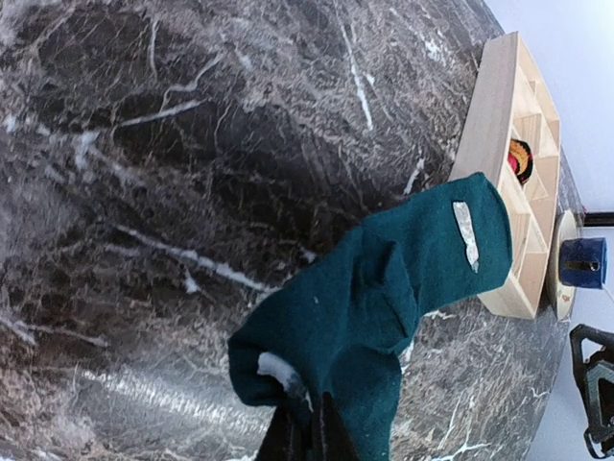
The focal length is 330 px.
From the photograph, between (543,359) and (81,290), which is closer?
(81,290)

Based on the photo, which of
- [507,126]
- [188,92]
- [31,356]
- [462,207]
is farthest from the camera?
[507,126]

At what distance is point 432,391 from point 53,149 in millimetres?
334

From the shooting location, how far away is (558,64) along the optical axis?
40.4 centimetres

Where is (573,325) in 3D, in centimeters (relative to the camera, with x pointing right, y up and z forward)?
(66.9, -22.7, 58.9)

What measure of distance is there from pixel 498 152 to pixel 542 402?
0.598 m

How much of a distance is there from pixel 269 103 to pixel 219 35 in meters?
0.052

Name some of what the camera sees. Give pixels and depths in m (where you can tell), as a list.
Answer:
- teal sock (403, 289)
- pale strip (467, 235): 0.202 m

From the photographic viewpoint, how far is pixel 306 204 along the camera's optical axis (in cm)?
19.4

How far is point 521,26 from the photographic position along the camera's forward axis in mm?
385

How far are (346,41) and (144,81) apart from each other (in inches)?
5.82

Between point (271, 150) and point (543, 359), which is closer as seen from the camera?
point (271, 150)

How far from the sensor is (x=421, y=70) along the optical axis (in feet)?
0.848

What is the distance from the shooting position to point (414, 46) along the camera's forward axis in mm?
256

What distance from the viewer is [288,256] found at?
188 millimetres

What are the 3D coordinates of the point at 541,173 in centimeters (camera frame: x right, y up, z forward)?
(31.8, 7.7, 34.8)

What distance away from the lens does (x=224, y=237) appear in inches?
6.62

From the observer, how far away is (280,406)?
0.078 metres
